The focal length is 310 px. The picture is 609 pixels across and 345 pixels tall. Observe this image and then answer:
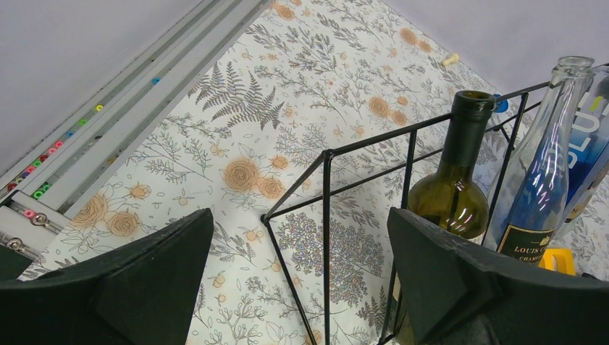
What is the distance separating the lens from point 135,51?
44.3 cm

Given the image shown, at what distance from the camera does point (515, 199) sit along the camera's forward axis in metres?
0.371

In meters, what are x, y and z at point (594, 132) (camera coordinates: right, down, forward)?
(0.351, -0.048, 0.372)

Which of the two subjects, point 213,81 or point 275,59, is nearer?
point 213,81

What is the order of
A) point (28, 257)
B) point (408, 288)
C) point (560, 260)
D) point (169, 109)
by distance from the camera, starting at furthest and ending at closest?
point (560, 260), point (169, 109), point (28, 257), point (408, 288)

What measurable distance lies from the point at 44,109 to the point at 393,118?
1.585 ft

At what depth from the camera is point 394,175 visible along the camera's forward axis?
48.5 centimetres

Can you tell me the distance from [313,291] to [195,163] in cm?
21.4

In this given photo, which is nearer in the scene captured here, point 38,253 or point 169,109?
point 38,253

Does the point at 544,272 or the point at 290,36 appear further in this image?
the point at 290,36

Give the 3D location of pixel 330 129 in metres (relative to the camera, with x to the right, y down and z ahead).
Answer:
(0.039, -0.065, 0.472)

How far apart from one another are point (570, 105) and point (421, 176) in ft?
0.704

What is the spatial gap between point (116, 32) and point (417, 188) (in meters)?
0.410

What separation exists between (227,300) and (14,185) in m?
0.259

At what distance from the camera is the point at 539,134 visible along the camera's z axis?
1.144ft

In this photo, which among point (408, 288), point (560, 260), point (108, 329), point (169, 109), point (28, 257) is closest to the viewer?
point (108, 329)

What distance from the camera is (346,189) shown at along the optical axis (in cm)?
44.6

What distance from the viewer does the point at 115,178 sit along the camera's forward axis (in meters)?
0.346

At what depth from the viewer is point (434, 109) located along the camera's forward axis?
1.872 feet

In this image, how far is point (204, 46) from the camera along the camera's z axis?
46.7 centimetres

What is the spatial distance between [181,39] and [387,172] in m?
0.369

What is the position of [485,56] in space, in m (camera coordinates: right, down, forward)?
(0.375, -0.241, 0.640)

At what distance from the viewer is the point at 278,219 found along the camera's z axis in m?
0.396
